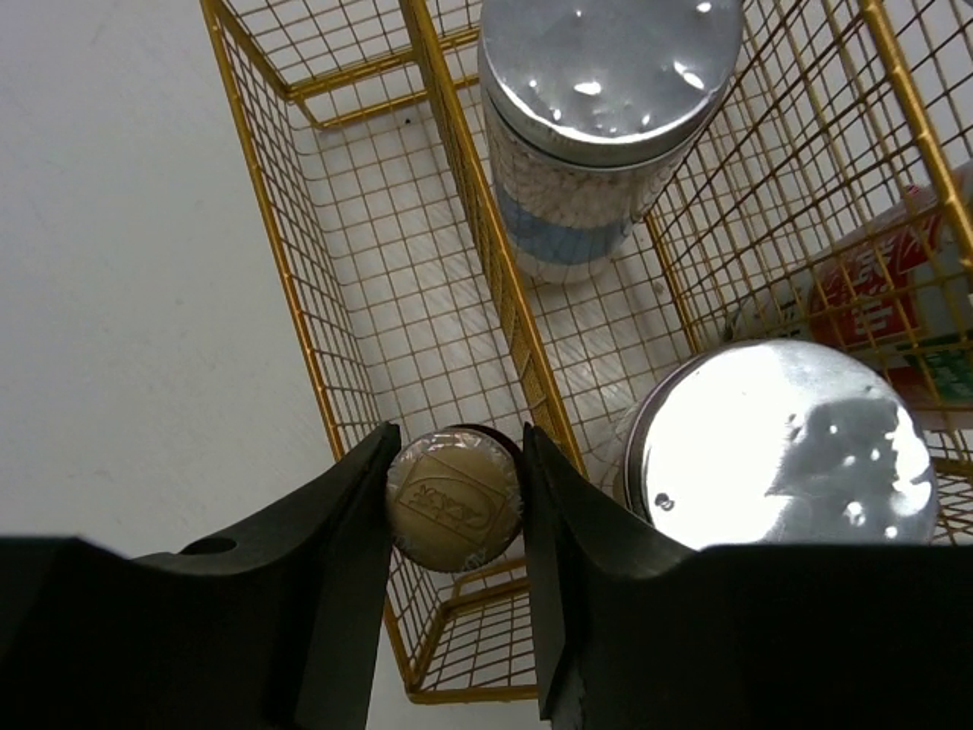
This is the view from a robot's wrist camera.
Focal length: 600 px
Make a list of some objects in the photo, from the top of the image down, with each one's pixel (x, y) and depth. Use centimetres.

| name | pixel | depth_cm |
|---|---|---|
| glass jar with metal lid | [590, 107] | 12.8 |
| gold wire basket | [359, 123] | 32.2 |
| glass jar with metal lid | [776, 440] | 11.5 |

